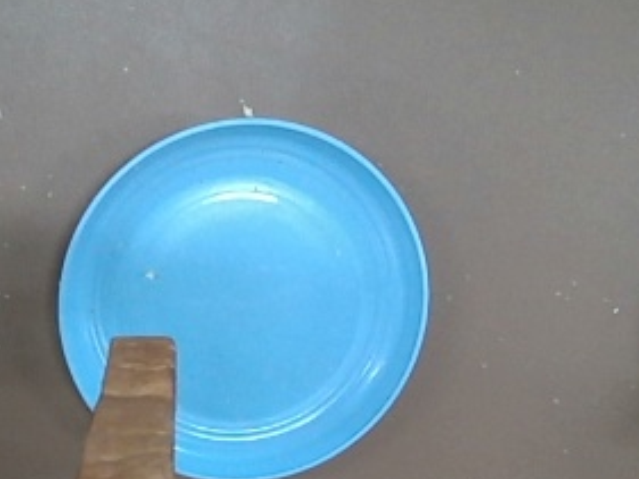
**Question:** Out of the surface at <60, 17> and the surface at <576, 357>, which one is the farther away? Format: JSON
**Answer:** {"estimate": "surface at <576, 357>"}

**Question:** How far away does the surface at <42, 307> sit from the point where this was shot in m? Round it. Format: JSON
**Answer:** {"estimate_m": 0.46}

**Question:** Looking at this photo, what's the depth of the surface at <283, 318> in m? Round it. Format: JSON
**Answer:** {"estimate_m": 0.49}

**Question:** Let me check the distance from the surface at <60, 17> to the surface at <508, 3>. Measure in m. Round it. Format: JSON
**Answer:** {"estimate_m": 0.24}

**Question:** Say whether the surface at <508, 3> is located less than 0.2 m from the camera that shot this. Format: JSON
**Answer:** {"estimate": false}

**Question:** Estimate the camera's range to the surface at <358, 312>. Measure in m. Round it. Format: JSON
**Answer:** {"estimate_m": 0.50}

